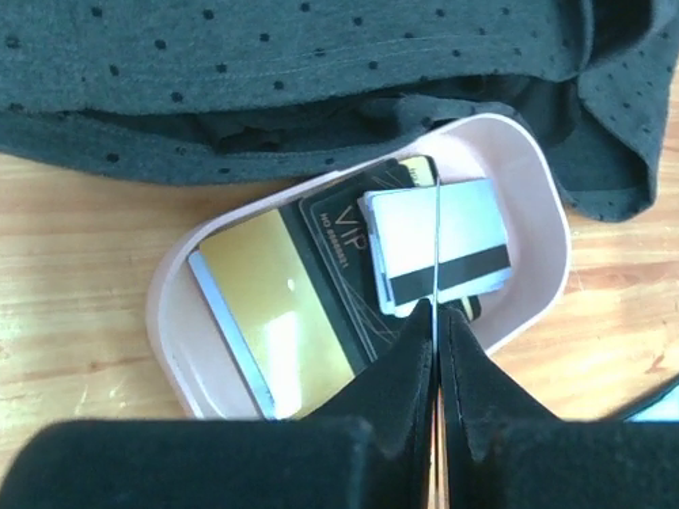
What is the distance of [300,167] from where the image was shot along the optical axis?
8.96 inches

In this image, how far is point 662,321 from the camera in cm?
37.5

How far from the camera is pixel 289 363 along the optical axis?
0.249 meters

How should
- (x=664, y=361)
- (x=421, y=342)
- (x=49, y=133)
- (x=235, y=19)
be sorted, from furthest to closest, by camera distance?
(x=664, y=361) → (x=235, y=19) → (x=49, y=133) → (x=421, y=342)

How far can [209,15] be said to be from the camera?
238 mm

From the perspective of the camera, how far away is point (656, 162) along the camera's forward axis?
12.95 inches

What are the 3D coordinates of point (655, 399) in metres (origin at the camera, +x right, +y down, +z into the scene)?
(0.208, 0.097, 0.360)

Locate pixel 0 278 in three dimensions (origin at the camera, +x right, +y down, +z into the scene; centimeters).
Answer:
(-11.2, 0.8, 22.0)

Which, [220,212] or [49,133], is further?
[220,212]

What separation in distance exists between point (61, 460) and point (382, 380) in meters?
0.063

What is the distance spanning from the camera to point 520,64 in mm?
278

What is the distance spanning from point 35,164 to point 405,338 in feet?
0.548

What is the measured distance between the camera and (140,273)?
0.238 metres

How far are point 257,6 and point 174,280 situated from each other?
11.5cm

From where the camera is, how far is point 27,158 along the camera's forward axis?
222mm

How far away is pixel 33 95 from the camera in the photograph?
20.3 cm

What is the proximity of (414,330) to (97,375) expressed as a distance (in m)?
0.151

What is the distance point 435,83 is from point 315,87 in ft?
0.180

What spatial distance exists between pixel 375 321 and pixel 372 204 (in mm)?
51

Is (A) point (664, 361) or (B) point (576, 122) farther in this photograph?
(A) point (664, 361)

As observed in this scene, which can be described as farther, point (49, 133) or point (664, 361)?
point (664, 361)

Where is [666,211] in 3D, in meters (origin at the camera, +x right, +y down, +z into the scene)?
(0.231, -0.031, 0.382)

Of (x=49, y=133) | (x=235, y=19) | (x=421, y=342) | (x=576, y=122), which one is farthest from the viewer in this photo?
(x=576, y=122)
